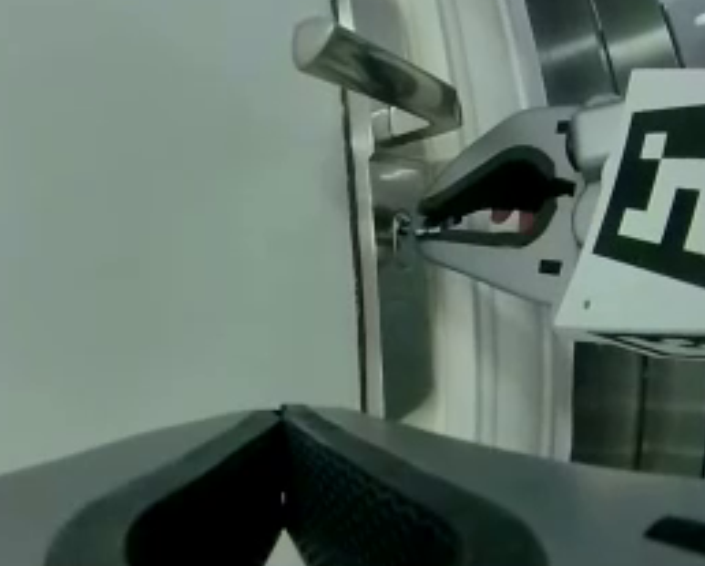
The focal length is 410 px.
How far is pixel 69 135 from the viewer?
0.128m

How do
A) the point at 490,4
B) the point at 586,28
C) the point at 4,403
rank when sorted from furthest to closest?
the point at 586,28 > the point at 490,4 > the point at 4,403

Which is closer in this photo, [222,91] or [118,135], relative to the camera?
[118,135]

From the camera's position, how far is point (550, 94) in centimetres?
50.9

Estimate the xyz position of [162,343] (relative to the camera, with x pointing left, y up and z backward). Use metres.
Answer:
(0.079, -0.028, -0.163)

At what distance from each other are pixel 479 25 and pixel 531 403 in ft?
1.065

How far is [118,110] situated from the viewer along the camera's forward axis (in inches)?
5.61

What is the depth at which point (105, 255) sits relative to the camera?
143 mm

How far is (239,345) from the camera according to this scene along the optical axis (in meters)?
0.192

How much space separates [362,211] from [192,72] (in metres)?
0.129

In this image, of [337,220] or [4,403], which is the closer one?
[4,403]

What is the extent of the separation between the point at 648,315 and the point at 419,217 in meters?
0.177

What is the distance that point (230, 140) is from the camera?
186 mm

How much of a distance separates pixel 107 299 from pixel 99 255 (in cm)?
1.8

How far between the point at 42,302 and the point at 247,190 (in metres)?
0.107

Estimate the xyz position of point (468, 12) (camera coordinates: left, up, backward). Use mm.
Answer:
(-110, 228, -310)

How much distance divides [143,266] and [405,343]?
17.7 cm

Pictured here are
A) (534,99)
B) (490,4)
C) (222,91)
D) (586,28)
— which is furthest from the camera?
(586,28)

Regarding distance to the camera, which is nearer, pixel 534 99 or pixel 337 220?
pixel 337 220

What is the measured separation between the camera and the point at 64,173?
0.128 meters

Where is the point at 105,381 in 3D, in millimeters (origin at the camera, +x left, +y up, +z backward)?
(95, -42, -144)

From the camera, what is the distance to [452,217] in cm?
25.2

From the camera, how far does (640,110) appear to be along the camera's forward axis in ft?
0.408
